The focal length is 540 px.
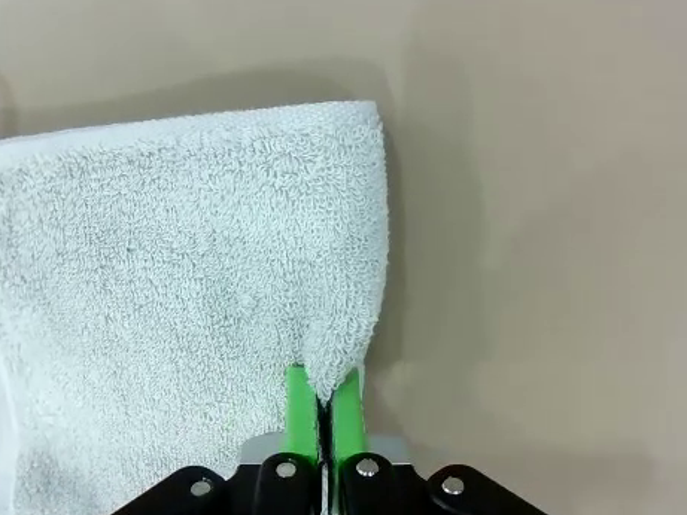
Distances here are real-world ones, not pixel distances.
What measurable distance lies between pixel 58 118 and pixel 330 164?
103 mm

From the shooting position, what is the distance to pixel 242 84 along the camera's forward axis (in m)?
0.16

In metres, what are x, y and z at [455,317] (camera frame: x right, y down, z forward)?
(0.034, 0.018, 0.162)

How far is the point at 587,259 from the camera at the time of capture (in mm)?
151

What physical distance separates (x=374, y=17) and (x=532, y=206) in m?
0.07

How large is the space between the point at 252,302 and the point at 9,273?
89 millimetres

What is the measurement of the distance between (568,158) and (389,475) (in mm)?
101

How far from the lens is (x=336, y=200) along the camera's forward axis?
0.475 feet

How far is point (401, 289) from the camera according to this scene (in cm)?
16.2

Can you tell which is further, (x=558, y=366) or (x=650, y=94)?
(x=558, y=366)

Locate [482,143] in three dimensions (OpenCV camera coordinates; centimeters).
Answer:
(4.0, -3.2, 14.9)

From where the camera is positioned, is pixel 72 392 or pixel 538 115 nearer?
pixel 538 115

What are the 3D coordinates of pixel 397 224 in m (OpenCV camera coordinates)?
(0.016, -0.010, 0.158)

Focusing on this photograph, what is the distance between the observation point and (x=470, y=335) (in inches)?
6.38

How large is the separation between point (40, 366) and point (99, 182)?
0.07 meters

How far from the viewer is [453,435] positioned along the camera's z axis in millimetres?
170

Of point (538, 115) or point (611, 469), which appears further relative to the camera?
point (611, 469)

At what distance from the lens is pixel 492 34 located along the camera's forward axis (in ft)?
0.46

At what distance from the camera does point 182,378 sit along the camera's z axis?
16.4 centimetres

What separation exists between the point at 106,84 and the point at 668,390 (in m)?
0.21

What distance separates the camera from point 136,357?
0.541 ft
